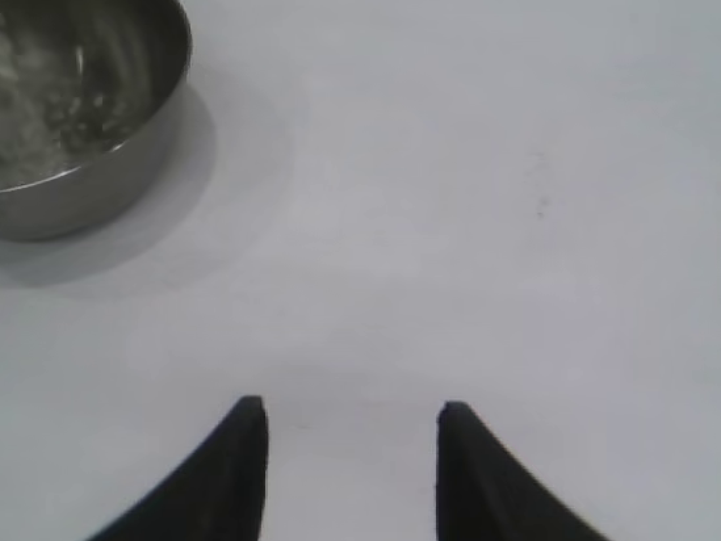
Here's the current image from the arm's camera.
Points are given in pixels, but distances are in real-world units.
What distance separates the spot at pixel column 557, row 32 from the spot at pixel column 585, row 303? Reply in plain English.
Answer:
A string stretched from the spot at pixel column 557, row 32 to the spot at pixel column 585, row 303 would measure 24.9 centimeters.
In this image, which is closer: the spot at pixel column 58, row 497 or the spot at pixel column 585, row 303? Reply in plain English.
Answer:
Out of the spot at pixel column 58, row 497 and the spot at pixel column 585, row 303, closest to the camera is the spot at pixel column 58, row 497.
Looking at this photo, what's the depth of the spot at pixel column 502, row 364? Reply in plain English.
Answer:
The camera is separated from the spot at pixel column 502, row 364 by 36.8 centimeters.
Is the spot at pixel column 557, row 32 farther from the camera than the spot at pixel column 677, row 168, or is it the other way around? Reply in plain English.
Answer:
Of the spot at pixel column 557, row 32 and the spot at pixel column 677, row 168, the one sitting further away is the spot at pixel column 557, row 32.
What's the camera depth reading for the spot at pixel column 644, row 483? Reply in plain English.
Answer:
The spot at pixel column 644, row 483 appears at a camera distance of 33.3 centimeters.
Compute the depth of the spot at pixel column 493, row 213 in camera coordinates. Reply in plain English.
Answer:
In camera coordinates, the spot at pixel column 493, row 213 has a depth of 42.7 centimeters.
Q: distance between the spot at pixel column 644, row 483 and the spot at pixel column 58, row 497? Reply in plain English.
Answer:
The Euclidean distance from the spot at pixel column 644, row 483 to the spot at pixel column 58, row 497 measures 28.3 centimeters.
